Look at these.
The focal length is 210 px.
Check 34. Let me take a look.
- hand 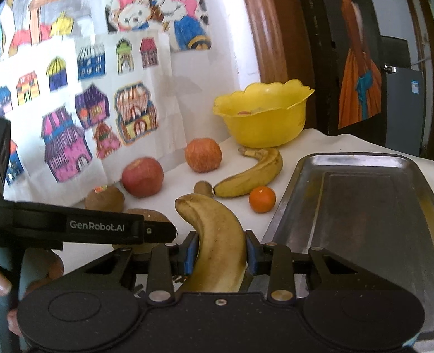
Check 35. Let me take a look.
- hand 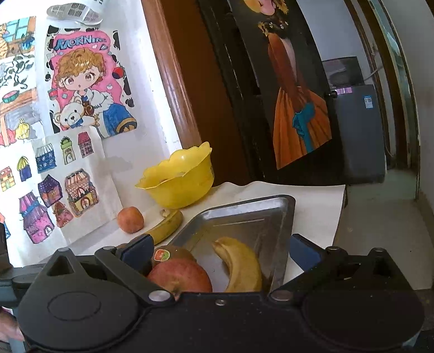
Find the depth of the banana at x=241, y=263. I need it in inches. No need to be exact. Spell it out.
eight inches
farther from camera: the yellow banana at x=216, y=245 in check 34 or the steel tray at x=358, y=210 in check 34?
the steel tray
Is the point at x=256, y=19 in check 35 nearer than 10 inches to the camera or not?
no
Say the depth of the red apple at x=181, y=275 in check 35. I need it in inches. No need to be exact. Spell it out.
seven inches
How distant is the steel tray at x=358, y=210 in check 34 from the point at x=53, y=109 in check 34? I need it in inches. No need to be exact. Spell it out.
seventeen inches
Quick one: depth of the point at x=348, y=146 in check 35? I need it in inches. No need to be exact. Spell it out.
fifty-six inches
